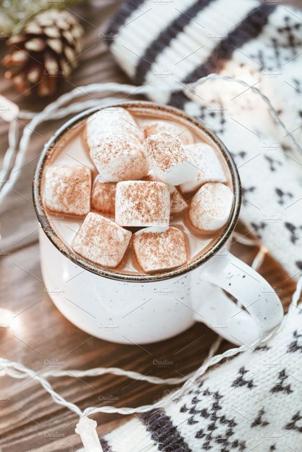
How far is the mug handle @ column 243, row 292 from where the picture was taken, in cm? Around 32.3 cm.
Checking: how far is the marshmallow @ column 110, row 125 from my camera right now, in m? The marshmallow @ column 110, row 125 sits about 0.335 m away.
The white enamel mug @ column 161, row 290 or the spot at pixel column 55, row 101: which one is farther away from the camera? The spot at pixel column 55, row 101, by depth.
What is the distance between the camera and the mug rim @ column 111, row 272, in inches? Somewhere near 12.4 in.
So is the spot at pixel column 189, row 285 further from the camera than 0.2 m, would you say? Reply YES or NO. YES
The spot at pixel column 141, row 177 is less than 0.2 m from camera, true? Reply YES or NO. NO
